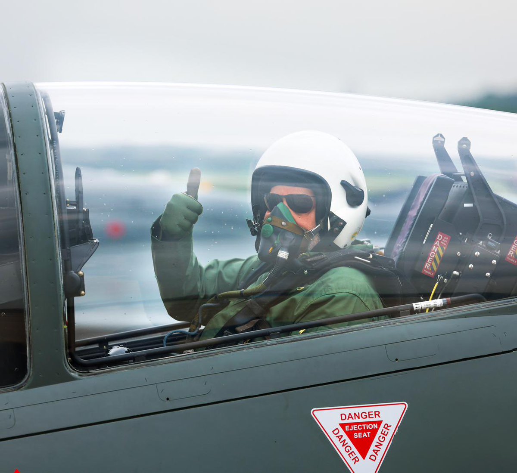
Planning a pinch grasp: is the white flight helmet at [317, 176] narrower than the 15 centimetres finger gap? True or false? False
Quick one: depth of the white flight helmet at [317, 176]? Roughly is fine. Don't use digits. Two hundred three centimetres
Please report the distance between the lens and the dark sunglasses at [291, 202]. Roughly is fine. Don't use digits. One hundred ninety-eight centimetres
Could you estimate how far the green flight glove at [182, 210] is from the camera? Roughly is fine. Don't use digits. One hundred ninety-two centimetres
